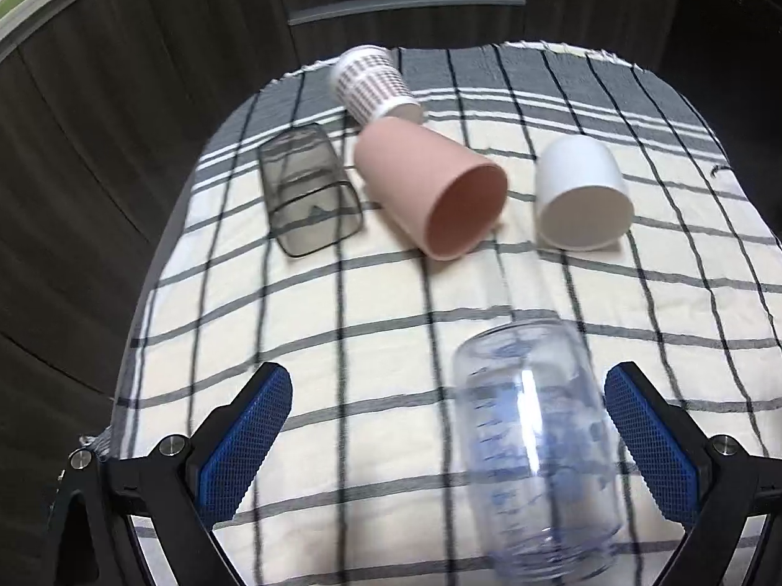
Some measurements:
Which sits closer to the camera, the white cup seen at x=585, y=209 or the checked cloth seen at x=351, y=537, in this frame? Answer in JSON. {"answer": "checked cloth"}
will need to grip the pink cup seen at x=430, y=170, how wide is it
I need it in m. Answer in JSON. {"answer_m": 0.067}
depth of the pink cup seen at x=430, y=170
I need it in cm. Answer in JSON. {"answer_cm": 22.8}
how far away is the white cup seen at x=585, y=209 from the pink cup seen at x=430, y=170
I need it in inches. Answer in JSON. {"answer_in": 4.1}
